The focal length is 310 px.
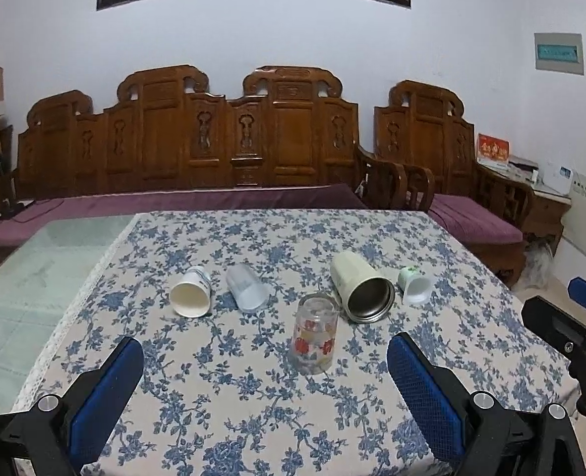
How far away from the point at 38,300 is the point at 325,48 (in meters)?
1.673

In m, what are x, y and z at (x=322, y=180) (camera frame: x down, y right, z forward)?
(-0.309, 0.162, 1.604)

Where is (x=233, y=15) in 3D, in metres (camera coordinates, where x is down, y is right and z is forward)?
(-1.206, -0.288, 1.295)

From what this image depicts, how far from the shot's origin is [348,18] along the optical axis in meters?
1.358

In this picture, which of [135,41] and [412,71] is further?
[412,71]

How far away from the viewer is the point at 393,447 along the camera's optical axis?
29.5cm

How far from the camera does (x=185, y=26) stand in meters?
1.283

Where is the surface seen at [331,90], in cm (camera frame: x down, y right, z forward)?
(-79.5, 22.1, 150.0)

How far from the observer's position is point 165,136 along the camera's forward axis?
1459 mm

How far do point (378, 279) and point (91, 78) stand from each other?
1826mm

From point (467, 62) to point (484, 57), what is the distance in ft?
0.576

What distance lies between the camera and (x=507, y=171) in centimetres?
158.4

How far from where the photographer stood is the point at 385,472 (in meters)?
0.268

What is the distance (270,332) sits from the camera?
47.8 centimetres

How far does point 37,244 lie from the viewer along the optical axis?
69.2cm

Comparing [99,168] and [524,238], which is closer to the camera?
[524,238]

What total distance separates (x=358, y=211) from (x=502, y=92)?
5.424 feet

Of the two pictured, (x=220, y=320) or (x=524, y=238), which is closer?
(x=220, y=320)

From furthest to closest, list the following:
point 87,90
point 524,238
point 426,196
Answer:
1. point 87,90
2. point 524,238
3. point 426,196

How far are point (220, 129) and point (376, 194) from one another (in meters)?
0.849

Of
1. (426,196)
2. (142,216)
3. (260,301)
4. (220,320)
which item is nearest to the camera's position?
(220,320)

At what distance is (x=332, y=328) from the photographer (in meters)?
0.383

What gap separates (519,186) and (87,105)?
2.436 meters
